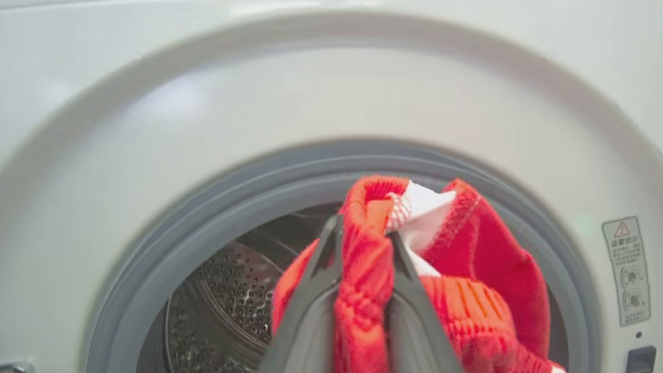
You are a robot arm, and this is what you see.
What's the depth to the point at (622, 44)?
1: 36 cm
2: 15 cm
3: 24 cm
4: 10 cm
2
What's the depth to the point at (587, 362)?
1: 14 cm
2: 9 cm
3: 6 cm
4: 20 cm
4
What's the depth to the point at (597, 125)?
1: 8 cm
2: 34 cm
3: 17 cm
3
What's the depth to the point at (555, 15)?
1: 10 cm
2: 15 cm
2
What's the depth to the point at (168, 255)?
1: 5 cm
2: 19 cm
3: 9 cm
2
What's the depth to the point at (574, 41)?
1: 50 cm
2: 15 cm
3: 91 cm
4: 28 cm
2
